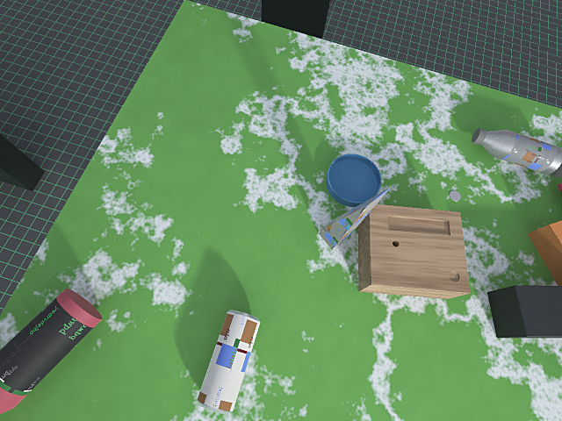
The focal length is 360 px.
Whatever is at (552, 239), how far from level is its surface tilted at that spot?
89 degrees.

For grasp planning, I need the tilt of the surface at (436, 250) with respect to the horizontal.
0 degrees.

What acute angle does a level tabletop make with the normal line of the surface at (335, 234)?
0 degrees.

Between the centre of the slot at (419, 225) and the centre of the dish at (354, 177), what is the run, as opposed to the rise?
5 inches.

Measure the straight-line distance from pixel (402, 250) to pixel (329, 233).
5 inches.

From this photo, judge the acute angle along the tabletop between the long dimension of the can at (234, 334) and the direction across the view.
73 degrees.

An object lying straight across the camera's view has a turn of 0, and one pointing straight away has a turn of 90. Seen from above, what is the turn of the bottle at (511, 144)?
19 degrees.

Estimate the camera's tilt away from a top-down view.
22 degrees.

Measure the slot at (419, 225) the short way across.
1 inch.

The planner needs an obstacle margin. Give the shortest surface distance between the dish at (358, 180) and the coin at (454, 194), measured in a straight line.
5 inches.

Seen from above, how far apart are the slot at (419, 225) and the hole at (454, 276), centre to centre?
4 inches.

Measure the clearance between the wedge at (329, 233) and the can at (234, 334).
7 inches.

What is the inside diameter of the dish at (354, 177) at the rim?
4 inches.

